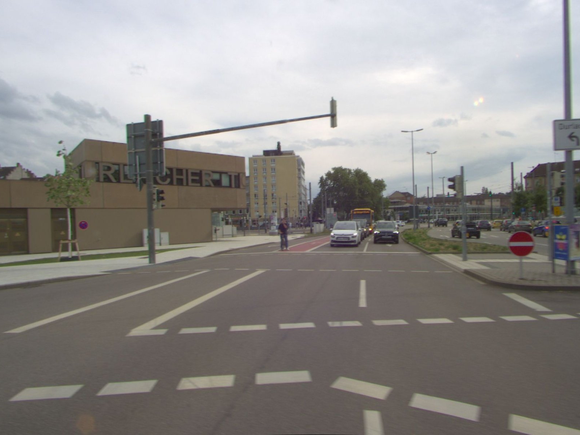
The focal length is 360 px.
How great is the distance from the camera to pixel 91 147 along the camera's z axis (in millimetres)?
26116

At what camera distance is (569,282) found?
767cm

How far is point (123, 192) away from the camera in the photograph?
27.3 m

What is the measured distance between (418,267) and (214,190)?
23.2 m

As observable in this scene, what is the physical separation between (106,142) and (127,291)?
21.9 metres

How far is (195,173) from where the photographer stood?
102ft

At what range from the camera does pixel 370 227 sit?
41.7 metres

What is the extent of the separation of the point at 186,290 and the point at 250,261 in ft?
20.3

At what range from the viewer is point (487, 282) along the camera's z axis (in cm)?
844

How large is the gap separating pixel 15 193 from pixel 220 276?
2041 cm

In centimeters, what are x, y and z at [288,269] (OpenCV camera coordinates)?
(-4, 163, 1161)

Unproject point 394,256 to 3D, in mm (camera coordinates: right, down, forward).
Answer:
(4672, 1700, 15628)

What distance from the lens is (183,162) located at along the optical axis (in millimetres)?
30217

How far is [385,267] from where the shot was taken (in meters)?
11.8

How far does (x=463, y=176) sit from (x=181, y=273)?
10.7m

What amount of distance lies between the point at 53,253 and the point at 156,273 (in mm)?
15554

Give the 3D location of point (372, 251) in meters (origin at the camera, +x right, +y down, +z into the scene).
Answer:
(4.42, 1.76, 18.76)

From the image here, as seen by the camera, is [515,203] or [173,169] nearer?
[173,169]

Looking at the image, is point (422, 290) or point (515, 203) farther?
point (515, 203)

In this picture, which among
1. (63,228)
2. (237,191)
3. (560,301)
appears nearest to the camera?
(560,301)

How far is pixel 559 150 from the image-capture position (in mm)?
8647

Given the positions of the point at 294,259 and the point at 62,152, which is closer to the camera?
the point at 294,259

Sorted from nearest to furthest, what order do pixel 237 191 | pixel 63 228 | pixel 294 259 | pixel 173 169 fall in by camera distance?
pixel 294 259 < pixel 63 228 < pixel 173 169 < pixel 237 191
